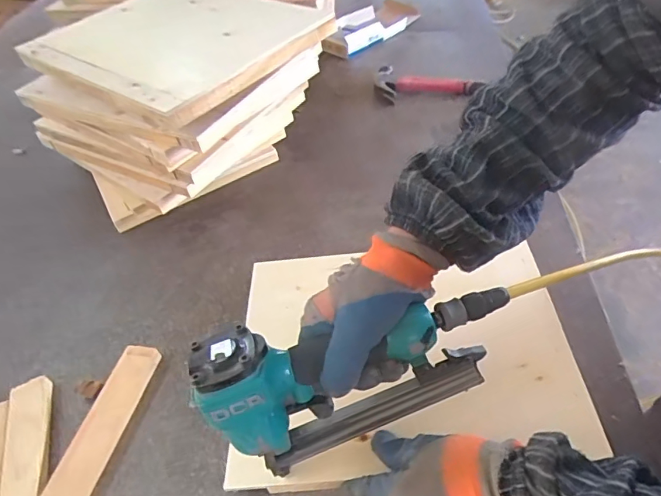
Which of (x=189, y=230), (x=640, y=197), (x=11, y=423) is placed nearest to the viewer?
(x=11, y=423)

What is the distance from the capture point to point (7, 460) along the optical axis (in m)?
0.51

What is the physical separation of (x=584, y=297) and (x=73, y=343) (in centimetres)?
65.5

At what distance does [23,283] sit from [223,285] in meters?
0.32

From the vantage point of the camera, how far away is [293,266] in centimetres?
62.6

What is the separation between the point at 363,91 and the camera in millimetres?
979

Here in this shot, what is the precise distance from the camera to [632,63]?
33.2cm

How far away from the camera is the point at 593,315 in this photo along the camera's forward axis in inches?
21.54

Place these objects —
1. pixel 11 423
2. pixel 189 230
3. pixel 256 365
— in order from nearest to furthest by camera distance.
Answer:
pixel 256 365 → pixel 11 423 → pixel 189 230

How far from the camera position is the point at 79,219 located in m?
0.81

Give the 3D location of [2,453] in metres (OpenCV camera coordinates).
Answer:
(-0.354, 0.222, 0.518)

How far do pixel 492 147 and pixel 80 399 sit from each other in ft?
1.74

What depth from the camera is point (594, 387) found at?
1.624 feet

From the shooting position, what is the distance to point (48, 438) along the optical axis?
0.54 metres

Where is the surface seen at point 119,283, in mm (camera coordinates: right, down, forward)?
(-306, 52, 695)

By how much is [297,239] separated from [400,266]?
356 millimetres

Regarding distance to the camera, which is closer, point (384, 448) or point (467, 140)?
point (467, 140)

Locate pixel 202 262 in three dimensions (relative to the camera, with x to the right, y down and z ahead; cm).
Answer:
(-18.7, 2.2, 69.6)

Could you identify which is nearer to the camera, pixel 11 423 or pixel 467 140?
pixel 467 140

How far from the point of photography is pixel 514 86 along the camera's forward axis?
357 mm

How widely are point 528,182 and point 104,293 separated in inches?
23.09

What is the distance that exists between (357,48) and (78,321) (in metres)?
0.83

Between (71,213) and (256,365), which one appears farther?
(71,213)
